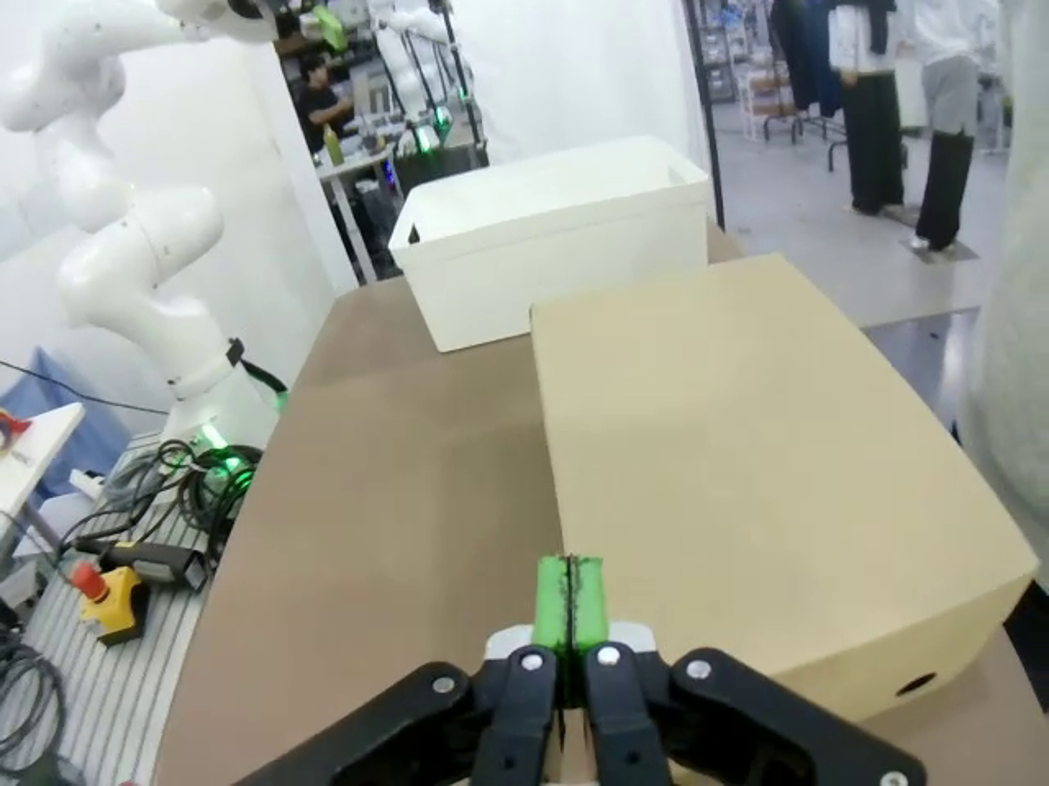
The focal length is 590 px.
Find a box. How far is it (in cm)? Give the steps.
Pixel: (494, 241)
Endpoints: (405, 274), (705, 203)
Apparent size = √((705 − 405)² + (274 − 203)²) = 308 px
Physical size ≈ 33.2 cm
Distance from the camera = focal length × physical size ÷ apparent size = 590 × 33.2 ÷ 308 = 63.6 cm
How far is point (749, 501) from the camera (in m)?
0.27
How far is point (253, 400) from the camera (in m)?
0.81
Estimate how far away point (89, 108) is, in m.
0.61
